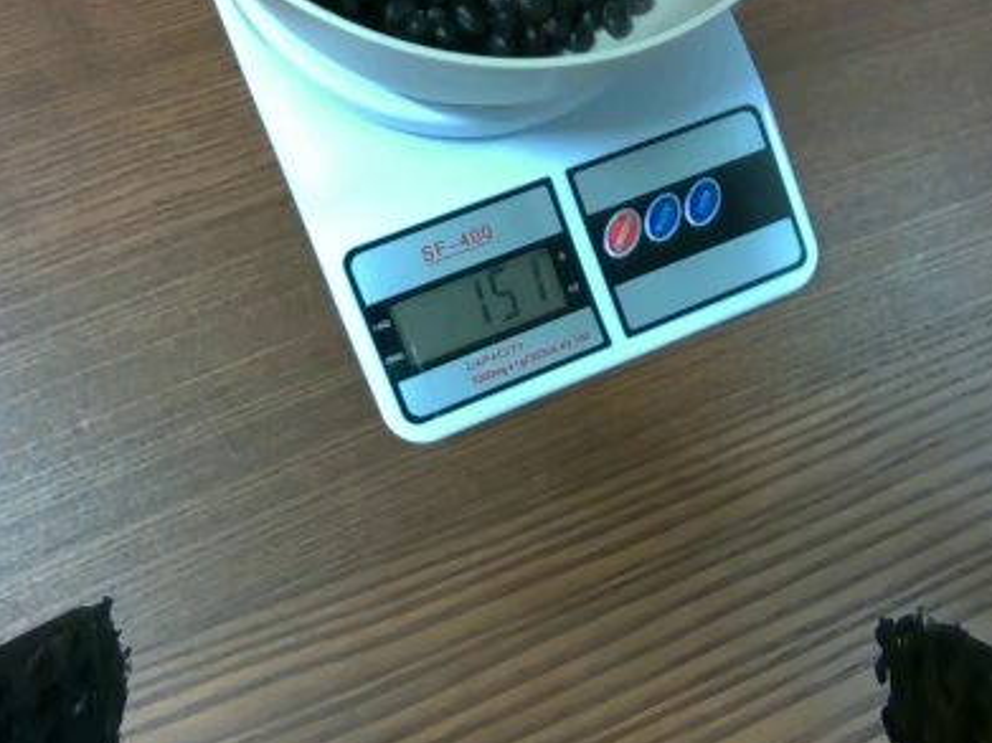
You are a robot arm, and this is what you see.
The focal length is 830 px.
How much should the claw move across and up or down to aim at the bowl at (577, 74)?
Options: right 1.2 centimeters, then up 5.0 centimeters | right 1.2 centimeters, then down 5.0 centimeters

right 1.2 centimeters, then up 5.0 centimeters

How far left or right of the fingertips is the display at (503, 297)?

left 0.6 centimeters

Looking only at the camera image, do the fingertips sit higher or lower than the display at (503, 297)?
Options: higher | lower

lower

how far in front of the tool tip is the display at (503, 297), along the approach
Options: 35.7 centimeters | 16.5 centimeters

16.5 centimeters

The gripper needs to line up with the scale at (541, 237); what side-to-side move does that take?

right 0.5 centimeters

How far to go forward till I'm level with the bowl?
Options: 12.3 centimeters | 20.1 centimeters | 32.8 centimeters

12.3 centimeters

